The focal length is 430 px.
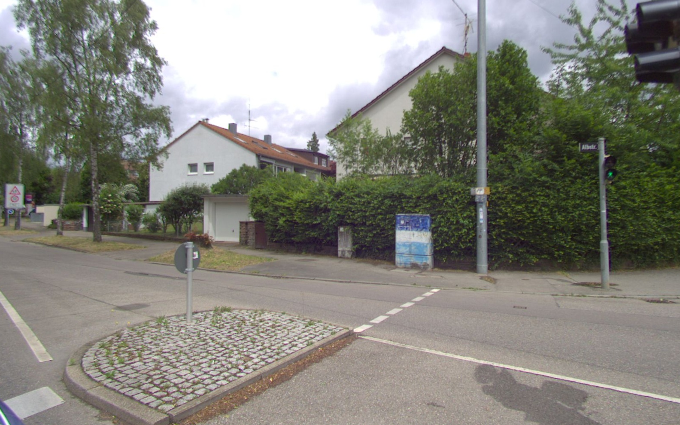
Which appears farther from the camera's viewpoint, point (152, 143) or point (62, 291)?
point (152, 143)

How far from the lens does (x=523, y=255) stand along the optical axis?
41.1 feet

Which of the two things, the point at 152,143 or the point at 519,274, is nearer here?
the point at 519,274

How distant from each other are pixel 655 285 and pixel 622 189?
2.81 meters

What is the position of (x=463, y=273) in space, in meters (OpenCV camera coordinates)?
(3.66, 1.76, 12.78)

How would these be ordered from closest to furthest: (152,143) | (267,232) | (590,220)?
(590,220) < (267,232) < (152,143)

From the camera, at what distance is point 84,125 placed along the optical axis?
22.0 m

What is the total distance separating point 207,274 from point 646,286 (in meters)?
11.5

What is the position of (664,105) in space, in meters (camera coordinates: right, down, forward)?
(10.53, -3.37, 13.84)

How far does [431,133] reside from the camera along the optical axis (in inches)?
568

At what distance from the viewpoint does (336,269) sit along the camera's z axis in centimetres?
1309

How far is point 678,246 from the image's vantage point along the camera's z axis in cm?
1252

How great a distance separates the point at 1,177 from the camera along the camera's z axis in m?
36.6

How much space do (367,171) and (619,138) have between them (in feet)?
32.2

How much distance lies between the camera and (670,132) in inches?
478

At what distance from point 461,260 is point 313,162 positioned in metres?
41.1

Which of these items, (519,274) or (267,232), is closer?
(519,274)

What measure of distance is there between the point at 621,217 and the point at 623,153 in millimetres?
1813

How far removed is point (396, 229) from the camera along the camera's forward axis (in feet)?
46.1

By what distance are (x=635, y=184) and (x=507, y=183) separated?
3.36 m

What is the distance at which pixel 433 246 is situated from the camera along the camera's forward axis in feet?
43.7

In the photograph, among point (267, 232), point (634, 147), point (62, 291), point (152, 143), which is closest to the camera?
point (62, 291)

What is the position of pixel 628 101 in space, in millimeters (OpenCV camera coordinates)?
(8499, -3164, 12550)
